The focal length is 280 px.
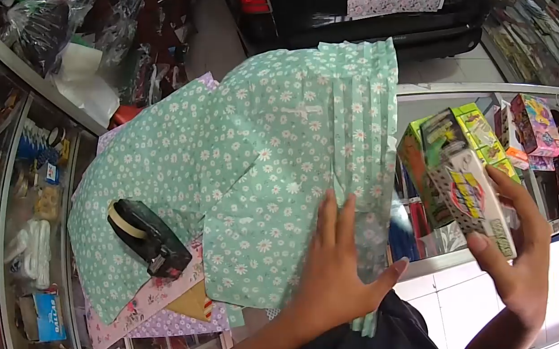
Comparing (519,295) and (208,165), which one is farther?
(208,165)

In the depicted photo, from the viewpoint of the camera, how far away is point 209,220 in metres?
0.428

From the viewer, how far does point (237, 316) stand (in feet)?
1.347

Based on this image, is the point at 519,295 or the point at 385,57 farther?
the point at 385,57

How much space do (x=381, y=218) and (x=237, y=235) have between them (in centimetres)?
21.6

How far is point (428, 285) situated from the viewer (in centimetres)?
123.4

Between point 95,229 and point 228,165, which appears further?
point 95,229

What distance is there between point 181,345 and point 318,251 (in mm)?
1052

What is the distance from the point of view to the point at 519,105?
0.355 metres

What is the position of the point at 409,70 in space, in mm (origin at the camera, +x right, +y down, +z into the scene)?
(777, -667, 1491)

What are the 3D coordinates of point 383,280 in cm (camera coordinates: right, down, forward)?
(11.4, 11.9, 27.7)

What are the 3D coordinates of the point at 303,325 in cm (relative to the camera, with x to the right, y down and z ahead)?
(2.2, 16.3, 26.7)

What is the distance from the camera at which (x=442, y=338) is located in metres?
1.119

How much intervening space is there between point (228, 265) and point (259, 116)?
0.795 ft

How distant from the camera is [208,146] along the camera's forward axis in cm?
46.3

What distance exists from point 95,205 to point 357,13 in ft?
3.845

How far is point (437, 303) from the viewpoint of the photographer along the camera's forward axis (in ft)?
3.922

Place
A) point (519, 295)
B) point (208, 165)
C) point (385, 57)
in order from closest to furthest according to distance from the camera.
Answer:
point (519, 295)
point (385, 57)
point (208, 165)

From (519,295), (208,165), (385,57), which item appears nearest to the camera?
(519,295)

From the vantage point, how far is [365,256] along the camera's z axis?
33.2cm

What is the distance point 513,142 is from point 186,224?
0.605 meters

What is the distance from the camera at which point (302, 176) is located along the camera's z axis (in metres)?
0.421

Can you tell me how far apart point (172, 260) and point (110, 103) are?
0.755m
